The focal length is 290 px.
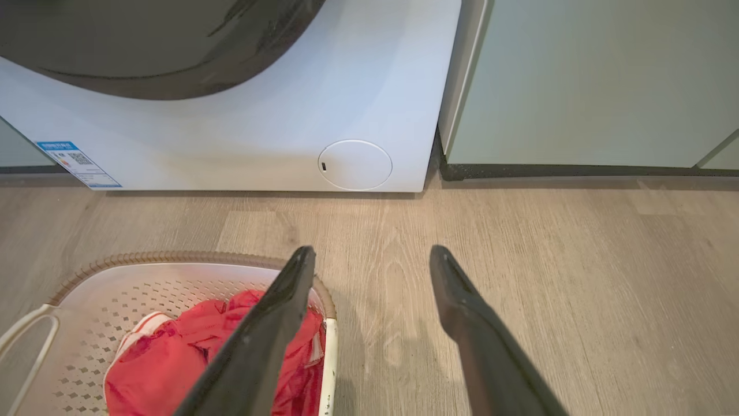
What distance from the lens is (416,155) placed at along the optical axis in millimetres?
404

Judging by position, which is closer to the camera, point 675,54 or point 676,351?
point 675,54

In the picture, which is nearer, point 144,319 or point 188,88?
point 188,88

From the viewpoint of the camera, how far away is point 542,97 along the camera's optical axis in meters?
0.337

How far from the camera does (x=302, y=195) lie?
517mm

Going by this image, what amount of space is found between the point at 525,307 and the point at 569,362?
8.1cm

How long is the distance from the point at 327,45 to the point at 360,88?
0.057 meters

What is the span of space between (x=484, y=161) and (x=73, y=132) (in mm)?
595

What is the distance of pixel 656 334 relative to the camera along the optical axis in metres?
0.371

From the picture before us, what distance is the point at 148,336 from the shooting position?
0.335 meters

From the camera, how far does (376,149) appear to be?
39.4cm

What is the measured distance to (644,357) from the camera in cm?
35.6

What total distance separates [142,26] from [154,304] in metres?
0.306

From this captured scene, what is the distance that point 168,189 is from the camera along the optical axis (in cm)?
49.8

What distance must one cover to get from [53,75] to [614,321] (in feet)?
2.420

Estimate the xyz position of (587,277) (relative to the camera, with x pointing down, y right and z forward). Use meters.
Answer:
(0.108, 0.336, 0.423)

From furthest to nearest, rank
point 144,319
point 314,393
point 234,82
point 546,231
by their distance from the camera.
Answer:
point 546,231, point 144,319, point 314,393, point 234,82

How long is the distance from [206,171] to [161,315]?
0.707ft

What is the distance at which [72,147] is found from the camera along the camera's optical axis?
16.10 inches

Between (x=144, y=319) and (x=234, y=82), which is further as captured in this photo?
(x=144, y=319)

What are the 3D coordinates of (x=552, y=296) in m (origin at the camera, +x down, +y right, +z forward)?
(0.132, 0.271, 0.409)

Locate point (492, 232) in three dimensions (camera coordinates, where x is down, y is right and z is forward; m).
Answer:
(0.044, 0.209, 0.470)

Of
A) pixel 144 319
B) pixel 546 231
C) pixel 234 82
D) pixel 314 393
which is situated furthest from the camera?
pixel 546 231
